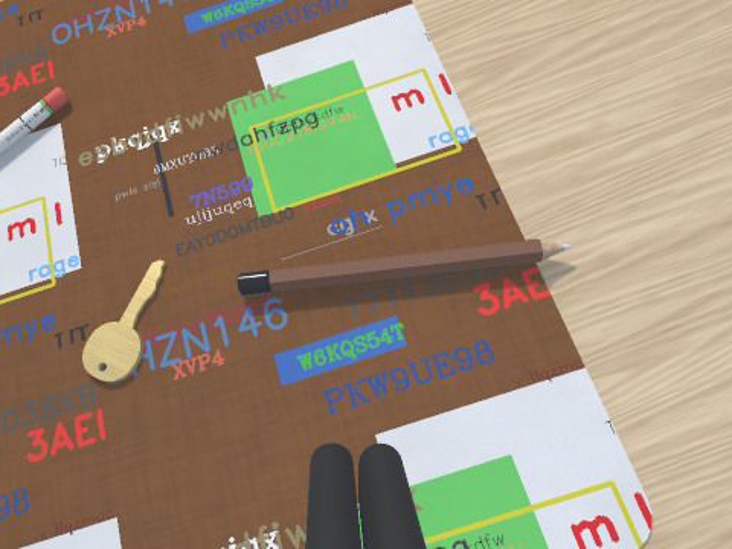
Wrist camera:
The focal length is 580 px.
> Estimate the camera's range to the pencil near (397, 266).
Around 252 millimetres.
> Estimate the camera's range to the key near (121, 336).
Around 257 millimetres.
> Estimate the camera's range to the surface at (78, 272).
Around 273 millimetres.
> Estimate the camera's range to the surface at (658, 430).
Around 233 millimetres.
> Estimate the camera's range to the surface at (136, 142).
Around 297 millimetres.
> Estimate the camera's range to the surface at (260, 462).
Around 237 millimetres.
